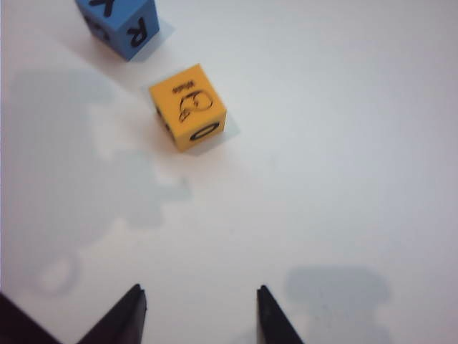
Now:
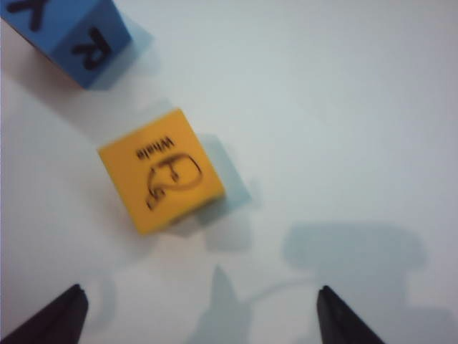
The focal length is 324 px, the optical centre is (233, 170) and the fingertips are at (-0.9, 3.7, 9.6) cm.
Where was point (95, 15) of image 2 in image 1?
[144, 9]
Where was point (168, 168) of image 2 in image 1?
[192, 98]
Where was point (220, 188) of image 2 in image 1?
[223, 111]
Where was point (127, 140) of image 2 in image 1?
[167, 82]
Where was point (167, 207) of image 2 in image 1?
[191, 121]
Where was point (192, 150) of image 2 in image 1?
[206, 88]
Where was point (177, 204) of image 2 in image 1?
[197, 120]
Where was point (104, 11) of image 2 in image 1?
[148, 7]
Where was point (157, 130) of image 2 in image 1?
[185, 76]
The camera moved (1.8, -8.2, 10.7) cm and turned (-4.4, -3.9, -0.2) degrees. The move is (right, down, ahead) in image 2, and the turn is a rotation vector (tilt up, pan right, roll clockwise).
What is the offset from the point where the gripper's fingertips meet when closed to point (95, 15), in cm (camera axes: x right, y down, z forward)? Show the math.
In image 1: (144, 9)
Lens distortion: small
Without the rotation = (144, 9) rotated by (4.4, 3.9, 0.2) degrees = (165, -21)
Parallax in x = 165 - 95 = 70 px
Pixels from centre = 165 - 233 = -68 px
Depth = (focal length × move right - pixels from centre × move ahead) / parallax = (324 × 1.8 - (-68) × 10.7) / 70 = (583.2 - (-727.6)) / 70 = 1310.8 / 70 = 18.7 cm
Right of the camera = (x - centre x) × depth / focal length = (95 - 233) × 18.7 / 324 = -8.0 cm
Down from the camera = (y - centre y) × depth / focal length = (15 - 170) × 18.7 / 324 = -8.9 cm
From the fingertips = (right, down, depth) - fingertips = (-8.0, -8.9, 18.7) - (-0.9, 3.7, 9.6) = (-7.1, -12.6, 9.1) cm
Between the fingers? no
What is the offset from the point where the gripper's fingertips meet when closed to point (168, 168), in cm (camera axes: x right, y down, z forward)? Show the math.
In image 1: (192, 98)
Lens distortion: small
Without the rotation = (192, 98) rotated by (4.4, 3.9, 0.2) degrees = (214, 72)
Parallax in y = 72 - 168 = -96 px
Pixels from centre = 72 - 170 = -98 px
Depth = (focal length × move down - pixels from centre × move ahead) / parallax = (324 × (-8.2) - (-98) × 10.7) / (-96) = (-2656.8 - (-1048.6)) / (-96) = -1608.2 / (-96) = 16.8 cm
Right of the camera = (x - centre x) × depth / focal length = (168 - 233) × 16.8 / 324 = -3.4 cm
Down from the camera = (y - centre y) × depth / focal length = (168 - 170) × 16.8 / 324 = -0.1 cm
From the fingertips = (right, down, depth) - fingertips = (-3.4, -0.1, 16.8) - (-0.9, 3.7, 9.6) = (-2.5, -3.8, 7.2) cm
Between the fingers? no
